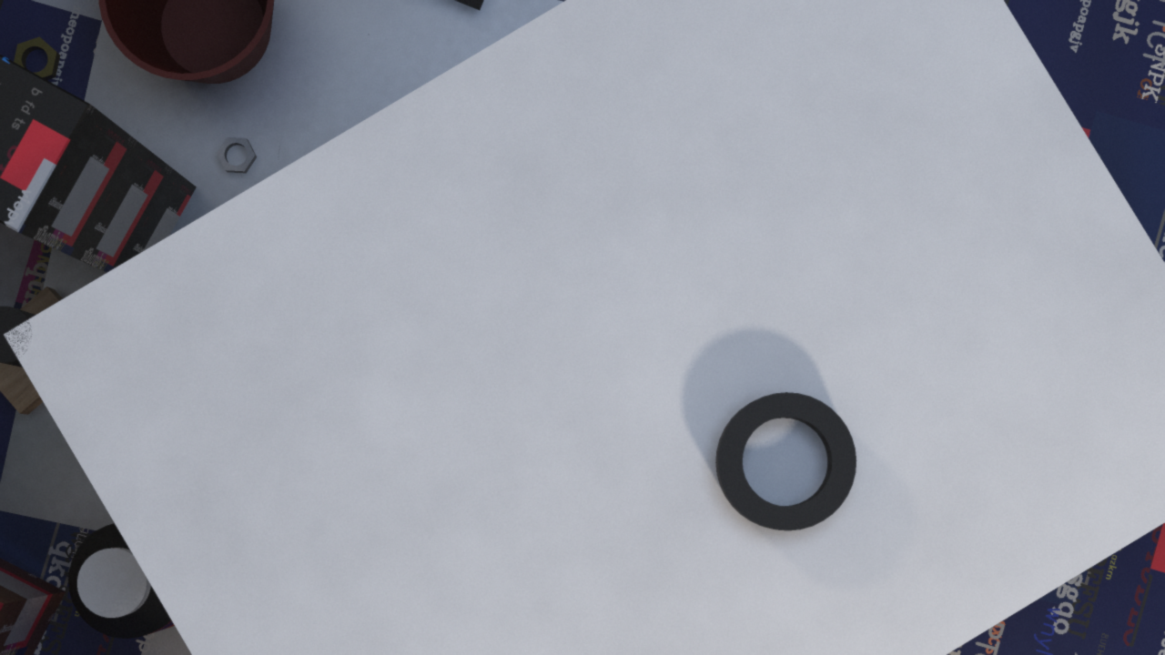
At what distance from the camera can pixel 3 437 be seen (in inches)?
52.81

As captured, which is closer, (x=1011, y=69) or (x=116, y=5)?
(x=1011, y=69)

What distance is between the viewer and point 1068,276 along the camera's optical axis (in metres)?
1.021

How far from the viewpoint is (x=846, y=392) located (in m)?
1.019

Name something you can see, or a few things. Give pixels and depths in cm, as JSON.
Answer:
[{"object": "nut", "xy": [226, 148], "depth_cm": 134.1}]

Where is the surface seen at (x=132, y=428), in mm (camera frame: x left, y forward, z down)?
(164, 1018, 37)

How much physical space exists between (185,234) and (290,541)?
0.119m

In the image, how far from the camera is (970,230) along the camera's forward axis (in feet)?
3.353

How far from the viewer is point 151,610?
123.4 cm

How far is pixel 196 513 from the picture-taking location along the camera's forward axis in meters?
1.016

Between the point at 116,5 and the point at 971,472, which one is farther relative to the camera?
the point at 116,5

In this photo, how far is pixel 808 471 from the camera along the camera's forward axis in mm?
1017

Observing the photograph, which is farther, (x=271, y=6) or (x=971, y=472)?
(x=271, y=6)

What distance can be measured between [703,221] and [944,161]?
91 mm

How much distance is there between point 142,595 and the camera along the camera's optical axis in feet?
3.967

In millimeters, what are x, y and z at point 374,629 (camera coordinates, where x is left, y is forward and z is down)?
(75, 1014, 109)

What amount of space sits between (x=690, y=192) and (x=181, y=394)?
200 mm

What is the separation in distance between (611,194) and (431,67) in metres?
0.348
